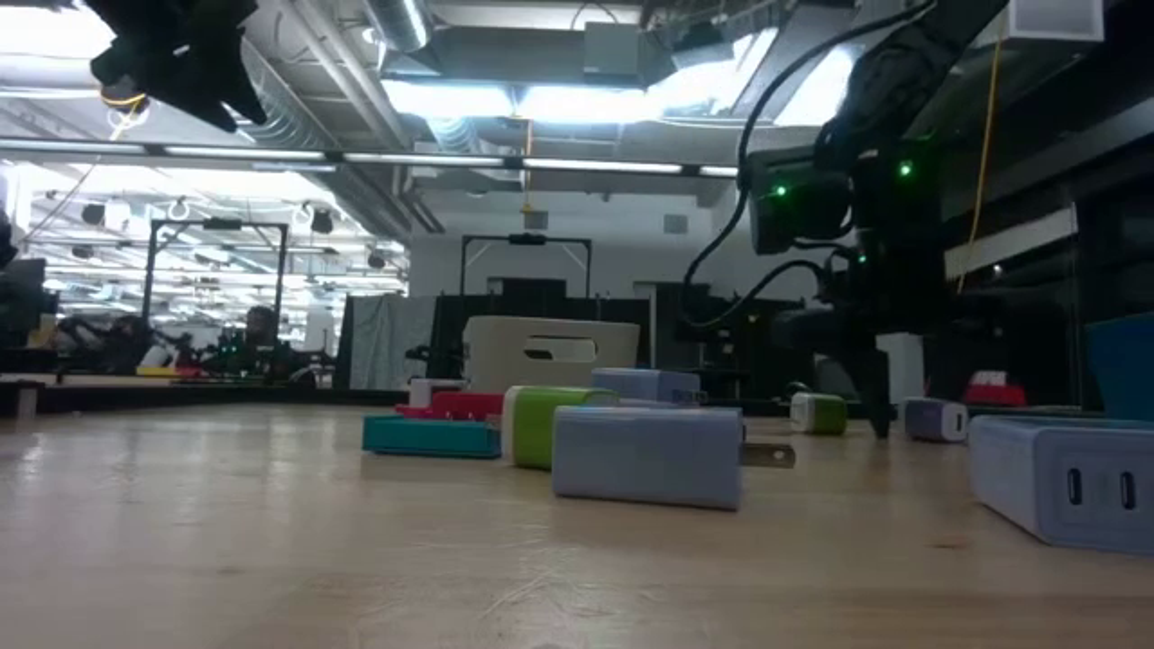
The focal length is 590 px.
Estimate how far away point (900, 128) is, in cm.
41.4
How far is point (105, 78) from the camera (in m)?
0.510
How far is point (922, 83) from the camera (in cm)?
40.8
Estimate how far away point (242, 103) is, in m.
0.509
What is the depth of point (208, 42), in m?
0.434
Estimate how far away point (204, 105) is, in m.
0.535
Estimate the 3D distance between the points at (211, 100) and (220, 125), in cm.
2.3
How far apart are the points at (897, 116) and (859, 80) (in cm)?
3.7
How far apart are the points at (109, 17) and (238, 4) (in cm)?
10.4
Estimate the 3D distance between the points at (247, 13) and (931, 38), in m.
0.507
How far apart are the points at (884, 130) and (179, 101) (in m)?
0.580
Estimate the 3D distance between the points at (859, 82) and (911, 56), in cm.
3.8
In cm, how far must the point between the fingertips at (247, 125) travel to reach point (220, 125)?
2.5
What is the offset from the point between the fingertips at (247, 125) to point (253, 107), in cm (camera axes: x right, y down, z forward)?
1.9, -0.7, -2.5
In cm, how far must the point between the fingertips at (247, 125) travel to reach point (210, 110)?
3.4
